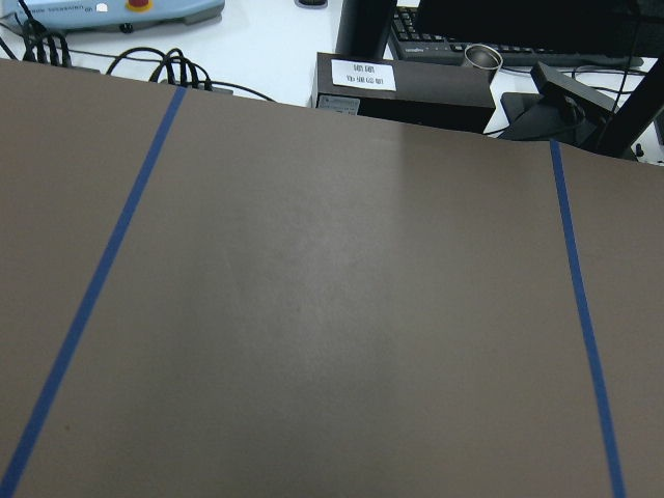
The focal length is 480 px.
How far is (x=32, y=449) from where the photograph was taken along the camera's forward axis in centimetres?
30.0

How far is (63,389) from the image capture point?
322 millimetres

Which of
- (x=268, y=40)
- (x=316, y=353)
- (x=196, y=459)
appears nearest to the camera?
(x=196, y=459)

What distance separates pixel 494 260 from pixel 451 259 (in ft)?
0.13

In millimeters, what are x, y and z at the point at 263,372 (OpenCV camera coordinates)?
(-50, 91, 347)

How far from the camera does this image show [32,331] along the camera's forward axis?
0.34 m

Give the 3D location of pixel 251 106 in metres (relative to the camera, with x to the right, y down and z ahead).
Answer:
(-0.083, -0.146, 0.495)

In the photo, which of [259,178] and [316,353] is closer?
[316,353]

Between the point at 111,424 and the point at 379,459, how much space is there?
7.09 inches

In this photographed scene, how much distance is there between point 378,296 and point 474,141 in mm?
225

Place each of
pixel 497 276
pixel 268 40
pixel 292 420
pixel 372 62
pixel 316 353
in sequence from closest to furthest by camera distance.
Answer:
1. pixel 292 420
2. pixel 316 353
3. pixel 497 276
4. pixel 372 62
5. pixel 268 40

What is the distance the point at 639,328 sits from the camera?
16.40 inches

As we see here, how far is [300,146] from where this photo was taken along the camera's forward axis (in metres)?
0.47

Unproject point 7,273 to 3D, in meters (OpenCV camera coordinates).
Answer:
(-0.245, 0.020, 0.360)

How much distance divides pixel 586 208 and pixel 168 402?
42.8 cm

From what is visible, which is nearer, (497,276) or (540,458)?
(540,458)

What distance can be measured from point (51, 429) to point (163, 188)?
0.21 meters

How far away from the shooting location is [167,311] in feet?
1.19

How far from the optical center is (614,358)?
1.302 ft

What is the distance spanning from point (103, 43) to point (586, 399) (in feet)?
2.37

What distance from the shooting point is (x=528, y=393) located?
14.51 inches

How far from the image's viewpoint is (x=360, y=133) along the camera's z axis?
49.6cm

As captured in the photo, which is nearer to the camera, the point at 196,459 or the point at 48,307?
the point at 196,459
